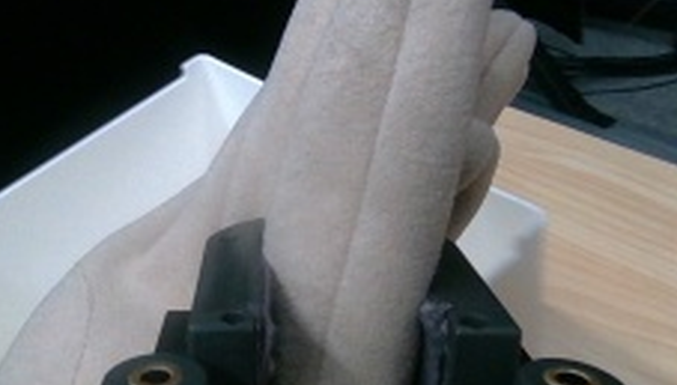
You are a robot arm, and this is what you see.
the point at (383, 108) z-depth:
8.5 cm
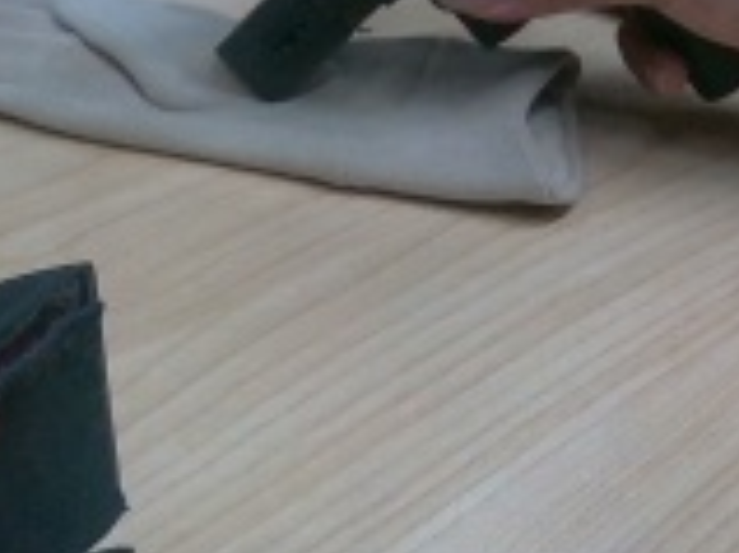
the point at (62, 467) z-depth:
8.8 cm
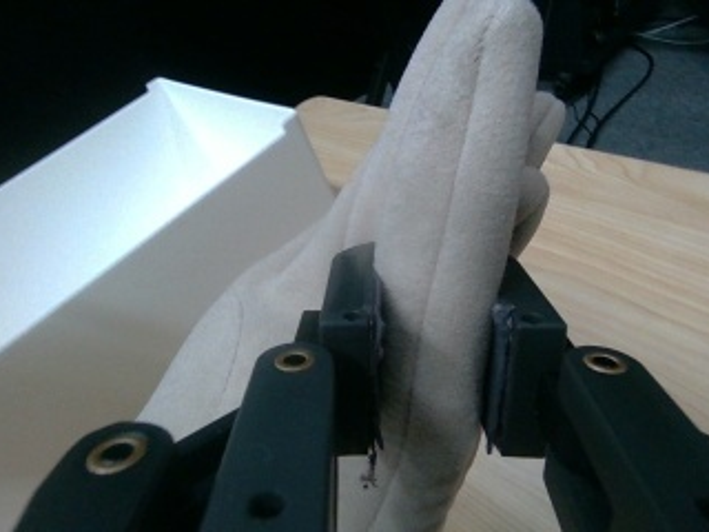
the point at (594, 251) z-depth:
33.5 cm
